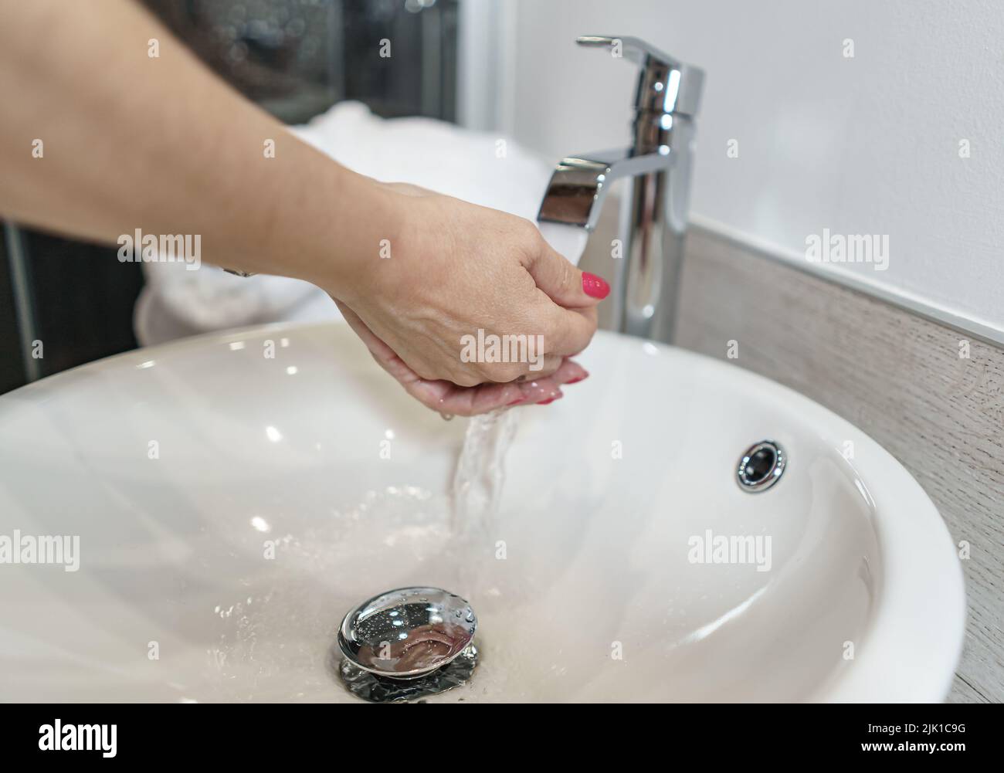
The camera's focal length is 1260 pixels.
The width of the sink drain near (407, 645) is 7.4 cm.
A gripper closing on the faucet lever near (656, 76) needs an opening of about 3.5 cm.
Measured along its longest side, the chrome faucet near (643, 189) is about 16.7 cm.
